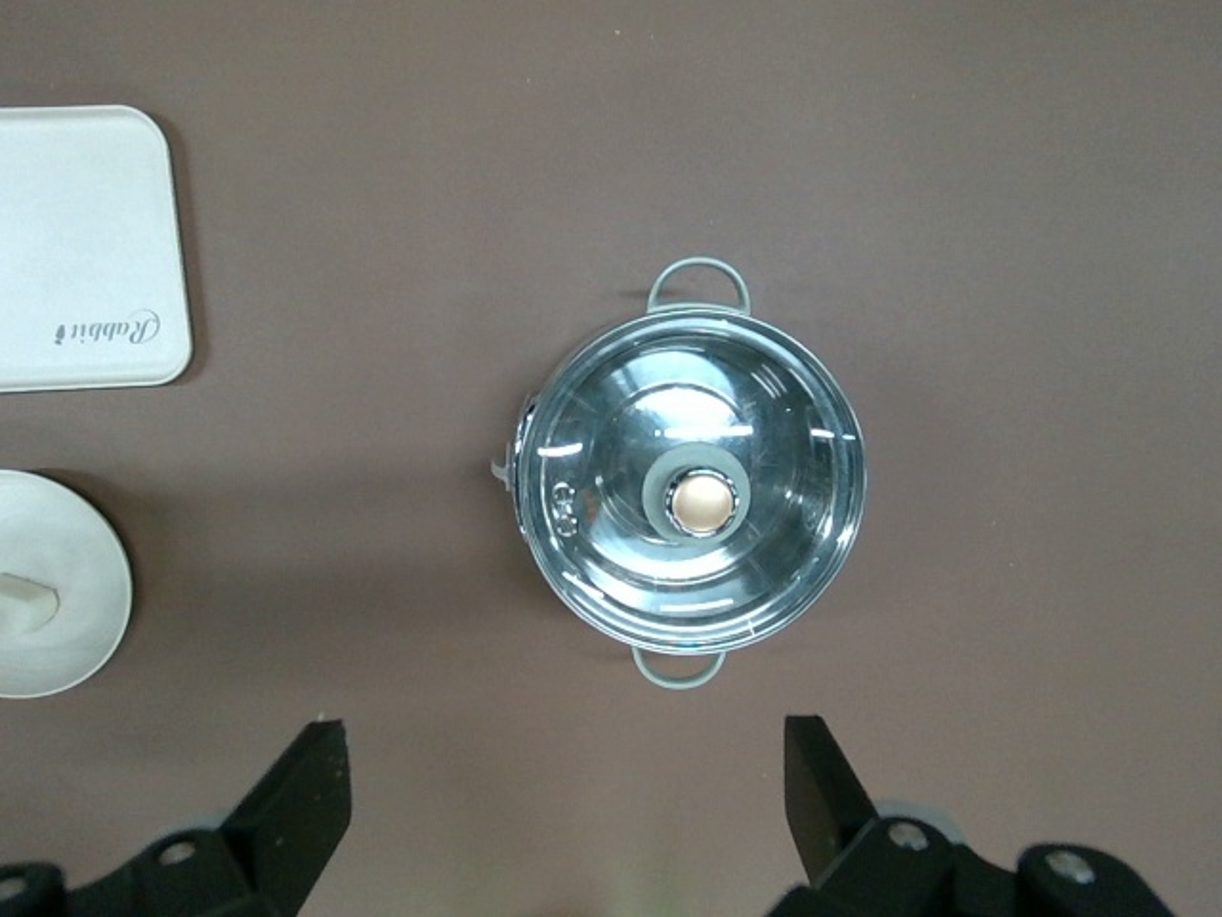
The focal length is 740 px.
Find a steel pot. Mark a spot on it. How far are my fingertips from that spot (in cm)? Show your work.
Where the fingertips would meet: pixel (566, 730), depth ≈ 16.4 cm
Steel pot: pixel (680, 472), depth ≈ 47.2 cm
Ahead = object depth − fingertip depth = 47.2 − 16.4 = 30.8 cm
Right of the fingertips ≈ 5.2 cm
Down from the fingertips ≈ -5.3 cm
Distance = √(ahead² + right² + down²) = √(30.8² + 5.2² + (-5.3)²) = 31.7 cm
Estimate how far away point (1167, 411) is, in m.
0.64
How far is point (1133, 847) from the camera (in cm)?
69.5
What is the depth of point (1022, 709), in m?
0.67
